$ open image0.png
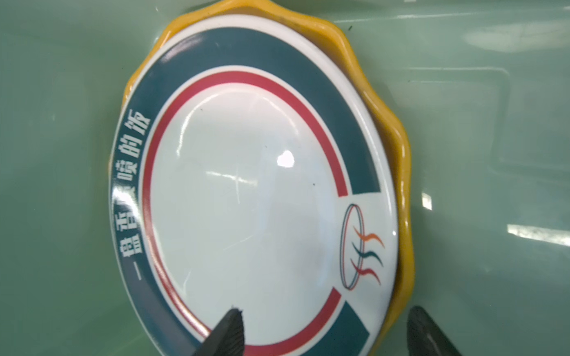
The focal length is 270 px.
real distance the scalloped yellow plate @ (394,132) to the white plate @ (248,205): 3.2 inches.
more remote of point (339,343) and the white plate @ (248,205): The white plate @ (248,205).
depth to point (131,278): 7.5 inches.
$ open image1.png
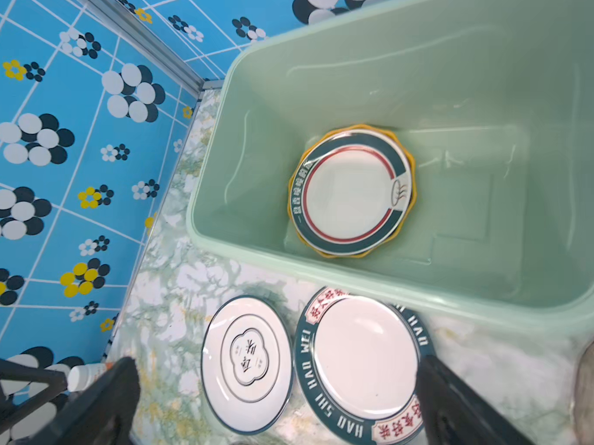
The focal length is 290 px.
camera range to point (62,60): 20.8 inches.
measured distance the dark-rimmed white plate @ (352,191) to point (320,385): 10.0 inches.
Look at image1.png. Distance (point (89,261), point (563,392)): 32.1 inches.
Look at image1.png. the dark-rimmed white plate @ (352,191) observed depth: 17.2 inches.
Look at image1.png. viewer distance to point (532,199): 13.4 inches.
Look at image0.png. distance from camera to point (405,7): 4.3 inches.
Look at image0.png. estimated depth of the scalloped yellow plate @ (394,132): 3.8 inches.
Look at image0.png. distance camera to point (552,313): 3.7 inches.
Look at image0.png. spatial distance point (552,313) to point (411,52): 4.5 inches.
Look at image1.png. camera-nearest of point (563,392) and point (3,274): Point (563,392).
